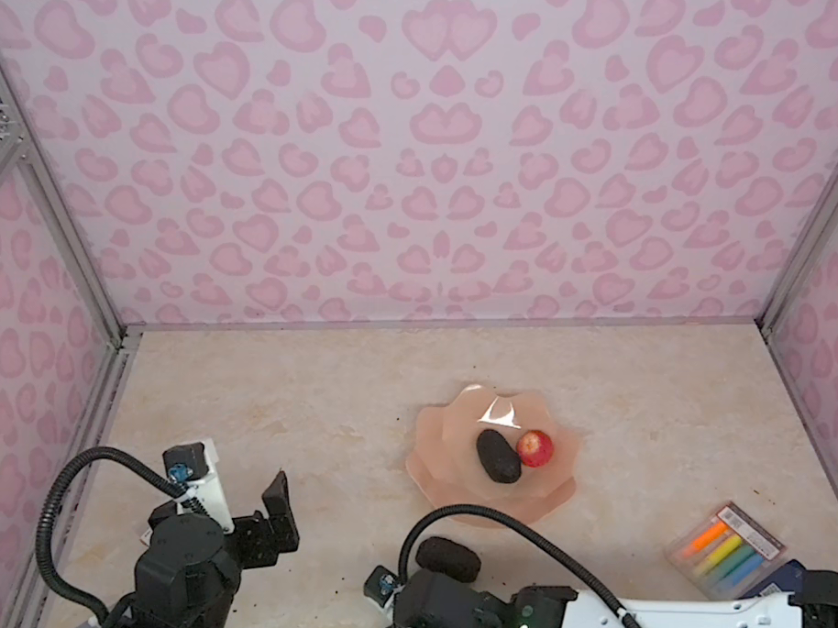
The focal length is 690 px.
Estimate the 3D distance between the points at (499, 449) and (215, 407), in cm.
47.1
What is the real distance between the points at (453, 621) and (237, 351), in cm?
74.2
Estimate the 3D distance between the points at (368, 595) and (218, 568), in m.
0.228
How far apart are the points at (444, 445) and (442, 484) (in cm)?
6.8
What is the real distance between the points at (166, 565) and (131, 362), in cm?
76.4
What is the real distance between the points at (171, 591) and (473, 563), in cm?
48.6
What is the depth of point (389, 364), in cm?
118.6
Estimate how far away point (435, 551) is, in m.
0.917
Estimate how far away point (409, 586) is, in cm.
65.9
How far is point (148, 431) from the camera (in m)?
1.098
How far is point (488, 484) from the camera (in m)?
1.021
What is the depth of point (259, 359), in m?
1.196
